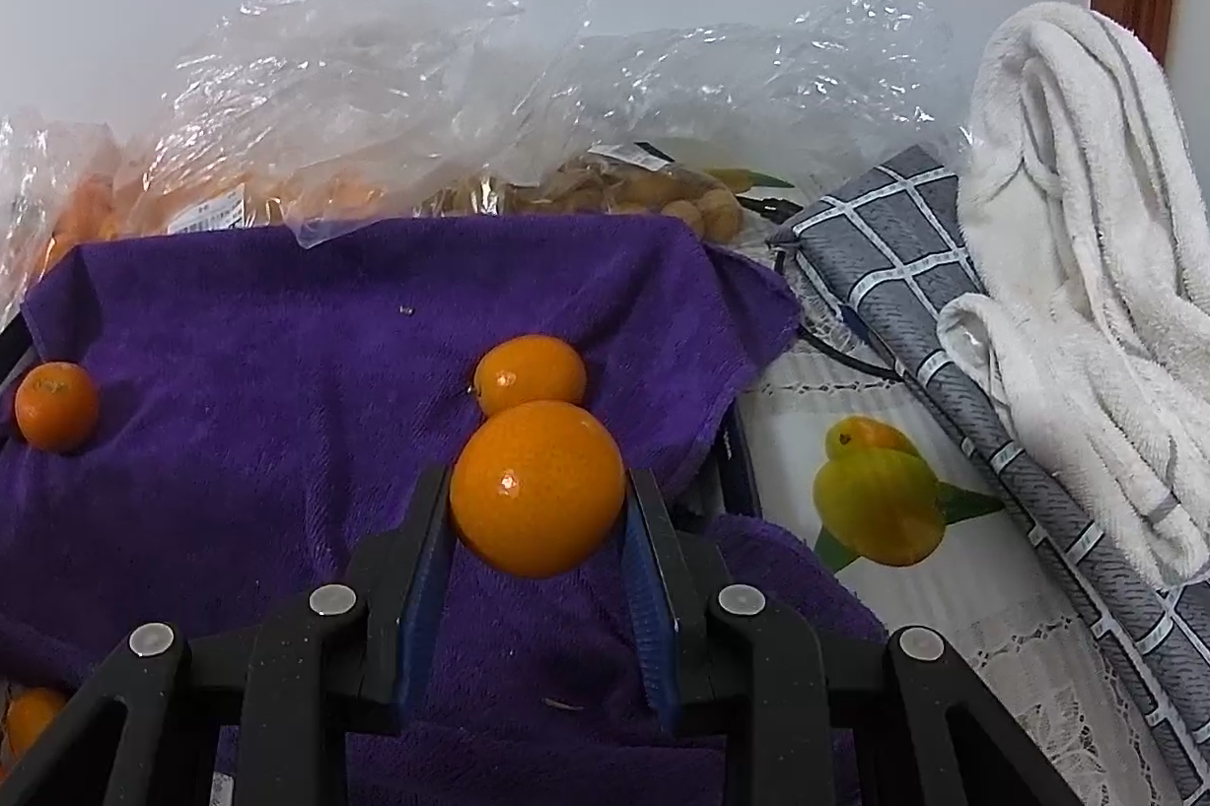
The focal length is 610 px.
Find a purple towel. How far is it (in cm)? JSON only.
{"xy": [280, 387], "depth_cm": 22.4}
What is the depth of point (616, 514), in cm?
10.5
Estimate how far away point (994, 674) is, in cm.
11.9
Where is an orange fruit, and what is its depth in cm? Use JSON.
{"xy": [537, 480], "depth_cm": 10.0}
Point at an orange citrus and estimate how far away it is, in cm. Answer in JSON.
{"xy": [56, 400], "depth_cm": 18.8}
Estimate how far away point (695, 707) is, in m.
0.063
